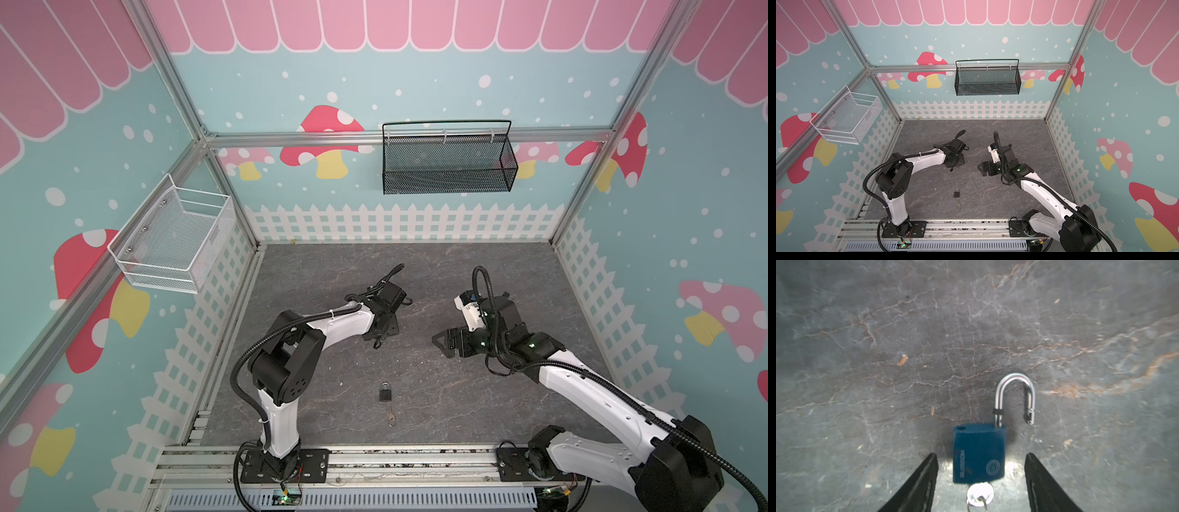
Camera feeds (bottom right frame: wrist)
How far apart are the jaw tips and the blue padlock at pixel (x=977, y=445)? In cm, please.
Looks like 1.1cm.
